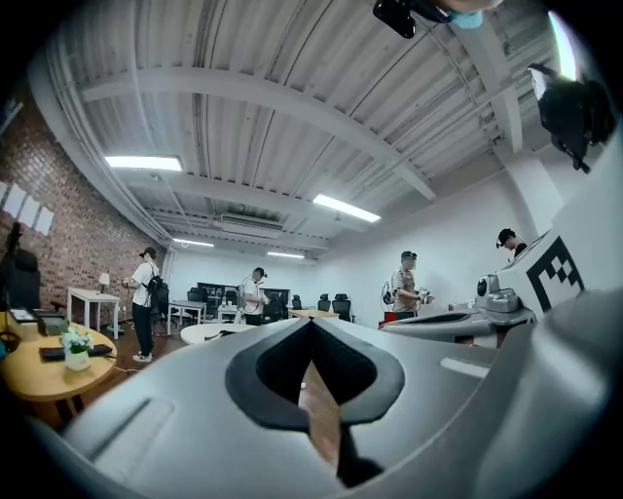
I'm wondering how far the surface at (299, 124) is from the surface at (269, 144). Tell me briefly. Looks like 0.49 m.
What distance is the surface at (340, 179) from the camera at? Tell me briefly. I'd estimate 2.31 m.
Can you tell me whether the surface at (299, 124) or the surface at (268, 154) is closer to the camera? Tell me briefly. the surface at (299, 124)
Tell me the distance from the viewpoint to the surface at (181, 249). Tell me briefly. Maybe 3.99 m.
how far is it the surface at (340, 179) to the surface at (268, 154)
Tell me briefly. Looks like 1.20 m.
